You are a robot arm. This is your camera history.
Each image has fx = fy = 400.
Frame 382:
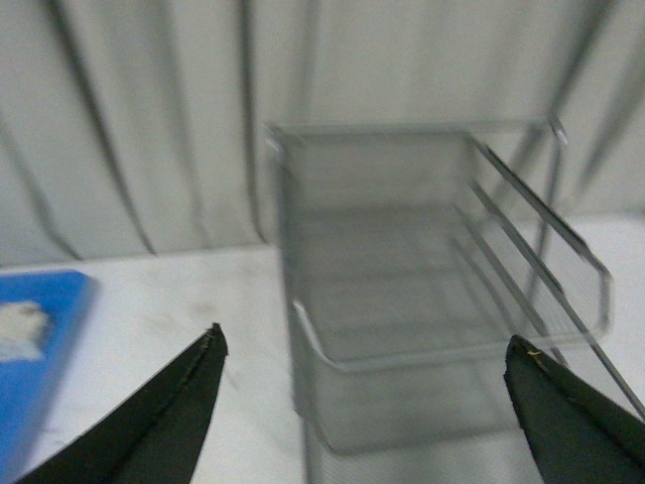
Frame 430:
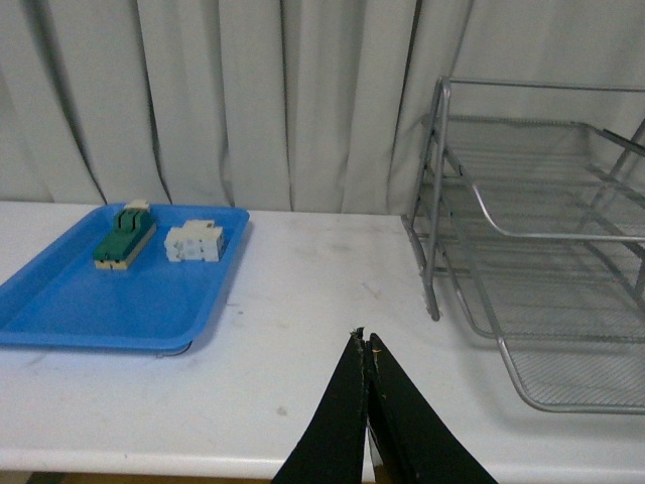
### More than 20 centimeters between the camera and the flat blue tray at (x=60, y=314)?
yes

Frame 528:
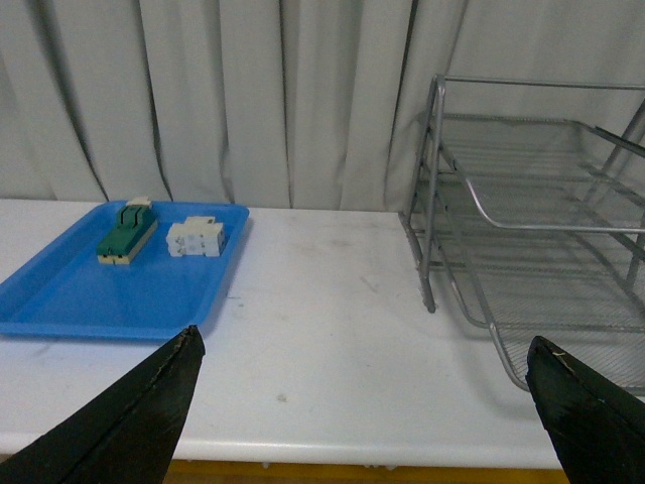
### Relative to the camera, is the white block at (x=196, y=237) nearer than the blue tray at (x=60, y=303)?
no

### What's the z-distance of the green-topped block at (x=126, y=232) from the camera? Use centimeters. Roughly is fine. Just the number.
61

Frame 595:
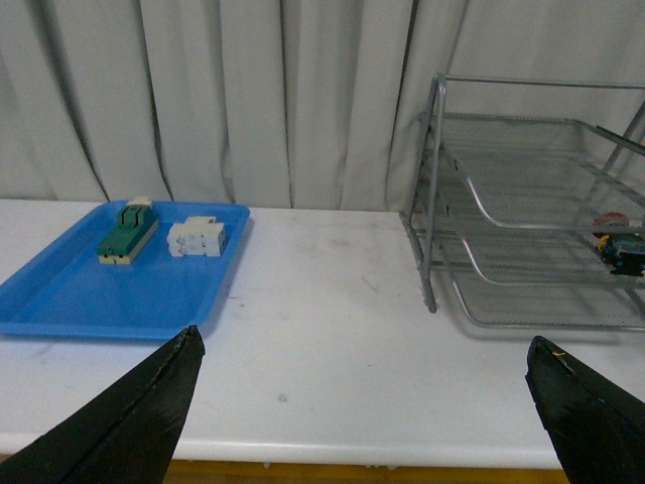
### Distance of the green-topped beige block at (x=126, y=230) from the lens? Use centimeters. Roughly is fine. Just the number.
62

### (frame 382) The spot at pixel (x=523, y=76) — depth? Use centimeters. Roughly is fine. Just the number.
51

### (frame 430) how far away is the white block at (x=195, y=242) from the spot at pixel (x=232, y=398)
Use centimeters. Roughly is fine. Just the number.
26

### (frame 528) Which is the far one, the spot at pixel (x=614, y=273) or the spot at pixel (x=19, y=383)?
spot at pixel (x=614, y=273)

